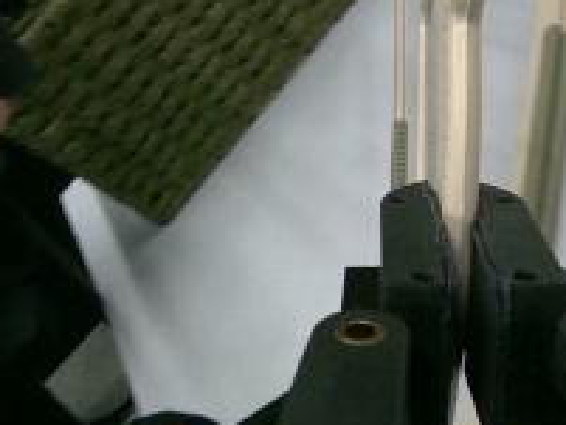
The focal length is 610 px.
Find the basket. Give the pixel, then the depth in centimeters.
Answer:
[223, 15], 34.2 centimeters

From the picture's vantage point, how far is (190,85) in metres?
0.351

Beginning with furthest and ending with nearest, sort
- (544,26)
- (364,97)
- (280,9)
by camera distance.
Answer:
(280,9), (364,97), (544,26)

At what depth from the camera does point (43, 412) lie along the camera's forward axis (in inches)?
18.22

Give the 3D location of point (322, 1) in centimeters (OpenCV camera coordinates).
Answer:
(2.4, -12.4, 35.8)

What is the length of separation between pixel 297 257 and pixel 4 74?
14.2 cm

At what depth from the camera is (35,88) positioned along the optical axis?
12.96 inches

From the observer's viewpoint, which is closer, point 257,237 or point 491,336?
point 491,336

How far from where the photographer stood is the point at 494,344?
7.6cm

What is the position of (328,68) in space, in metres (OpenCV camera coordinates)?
(0.026, -0.081, 0.346)

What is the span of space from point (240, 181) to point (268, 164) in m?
0.021

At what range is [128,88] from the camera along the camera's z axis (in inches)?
13.47

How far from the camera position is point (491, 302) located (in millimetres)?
78

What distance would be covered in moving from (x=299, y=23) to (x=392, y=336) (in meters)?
0.315

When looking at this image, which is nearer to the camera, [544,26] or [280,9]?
[544,26]

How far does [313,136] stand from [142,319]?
0.435 ft

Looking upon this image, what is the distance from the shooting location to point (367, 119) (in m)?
0.291

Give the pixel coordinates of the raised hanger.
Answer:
(446, 71)

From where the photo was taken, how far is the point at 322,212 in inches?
10.95
